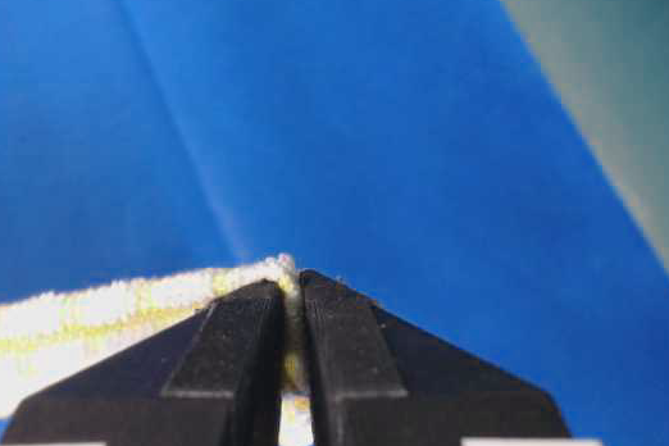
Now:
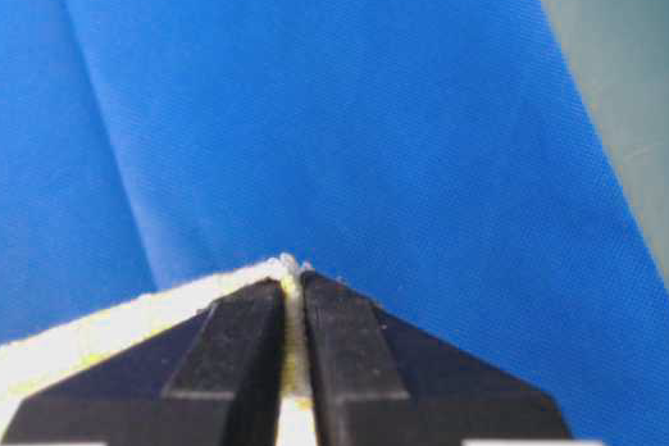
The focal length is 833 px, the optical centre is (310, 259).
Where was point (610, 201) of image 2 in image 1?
[526, 76]
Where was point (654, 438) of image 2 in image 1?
[580, 241]
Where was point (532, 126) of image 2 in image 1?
[459, 28]
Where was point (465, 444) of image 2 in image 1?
on the gripper
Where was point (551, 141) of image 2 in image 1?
[475, 38]
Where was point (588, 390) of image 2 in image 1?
[524, 211]
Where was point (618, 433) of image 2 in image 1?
[551, 240]
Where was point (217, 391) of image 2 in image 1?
on the gripper
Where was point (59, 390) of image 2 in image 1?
on the gripper
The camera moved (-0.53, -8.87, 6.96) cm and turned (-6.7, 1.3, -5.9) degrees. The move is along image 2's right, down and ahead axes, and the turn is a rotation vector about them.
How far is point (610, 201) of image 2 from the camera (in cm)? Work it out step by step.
Same point in image 1: (526, 76)
Lens distortion: small
Without the rotation = (526, 76) rotated by (6.7, -1.3, 5.9) degrees = (536, -4)
Parallax in y = -4 - 201 = -205 px
Pixels from centre = -4 - 259 = -263 px
Depth = (focal length · move down - pixels from centre · move ahead) / parallax = (833 · (-8.87) - (-263) · 6.96) / (-205) = (-7388.71 - (-1830.48)) / (-205) = -5558.23 / (-205) = 27.1 cm
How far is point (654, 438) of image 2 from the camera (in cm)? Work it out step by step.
Same point in image 1: (580, 241)
Lens distortion: small
Without the rotation = (580, 241) rotated by (6.7, -1.3, 5.9) degrees = (567, 171)
Parallax in y = 171 - 438 = -267 px
Pixels from centre = 171 - 259 = -88 px
Depth = (focal length · move down - pixels from centre · move ahead) / parallax = (833 · (-8.87) - (-88) · 6.96) / (-267) = (-7388.71 - (-612.48)) / (-267) = -6776.23 / (-267) = 25.4 cm
